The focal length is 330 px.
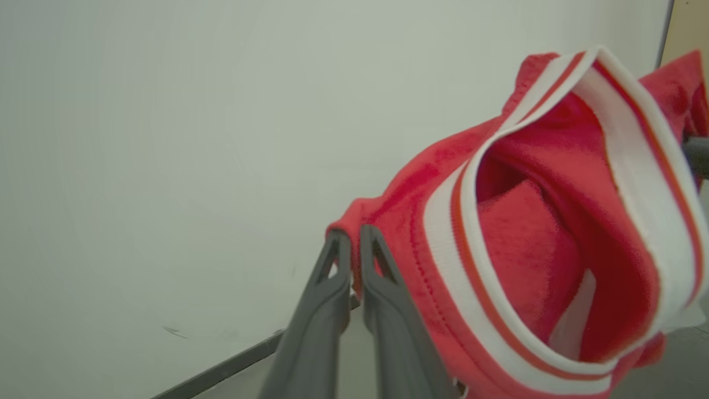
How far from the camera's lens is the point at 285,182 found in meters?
0.71

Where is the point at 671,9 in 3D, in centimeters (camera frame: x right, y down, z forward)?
(135.1, -81.4, 131.5)

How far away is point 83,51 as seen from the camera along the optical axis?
0.49 meters

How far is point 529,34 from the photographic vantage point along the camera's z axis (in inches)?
37.37

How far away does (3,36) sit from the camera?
1.441ft

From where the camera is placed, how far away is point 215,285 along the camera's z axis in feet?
2.26

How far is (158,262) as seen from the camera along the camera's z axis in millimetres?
620

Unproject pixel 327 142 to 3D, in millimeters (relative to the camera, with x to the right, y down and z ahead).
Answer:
(-59, -127, 732)

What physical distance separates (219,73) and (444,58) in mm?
532

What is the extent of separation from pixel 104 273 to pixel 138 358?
0.20 metres

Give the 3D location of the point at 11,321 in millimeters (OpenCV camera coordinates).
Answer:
(-576, 203, 519)

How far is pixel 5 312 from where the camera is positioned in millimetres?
513

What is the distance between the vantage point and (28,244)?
0.51 meters

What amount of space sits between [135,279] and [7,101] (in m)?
0.34

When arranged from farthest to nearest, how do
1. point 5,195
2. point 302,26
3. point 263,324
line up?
1. point 263,324
2. point 302,26
3. point 5,195

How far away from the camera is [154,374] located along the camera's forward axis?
0.67m

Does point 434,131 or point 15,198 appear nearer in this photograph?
point 15,198

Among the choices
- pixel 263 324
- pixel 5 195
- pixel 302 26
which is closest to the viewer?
pixel 5 195

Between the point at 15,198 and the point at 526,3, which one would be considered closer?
the point at 15,198

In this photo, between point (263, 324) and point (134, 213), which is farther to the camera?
point (263, 324)

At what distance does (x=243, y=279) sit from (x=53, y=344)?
0.35 meters

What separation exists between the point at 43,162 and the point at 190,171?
212 mm

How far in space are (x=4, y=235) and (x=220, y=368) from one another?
0.48 metres
